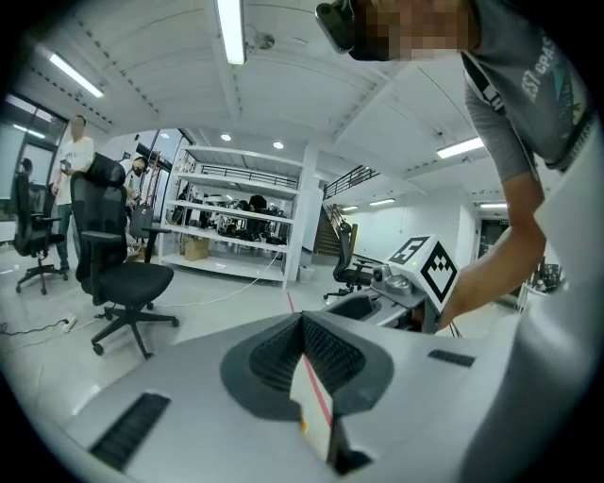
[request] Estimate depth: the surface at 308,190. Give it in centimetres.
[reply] About 243.2 centimetres.
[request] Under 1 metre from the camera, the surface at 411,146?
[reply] no
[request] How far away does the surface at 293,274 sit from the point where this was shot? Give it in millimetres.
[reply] That's 2551 millimetres.
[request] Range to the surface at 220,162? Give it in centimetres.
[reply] Depth: 217.2 centimetres.
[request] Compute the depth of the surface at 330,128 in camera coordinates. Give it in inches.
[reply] It's about 93.0 inches away.
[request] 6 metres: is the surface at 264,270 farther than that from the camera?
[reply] no
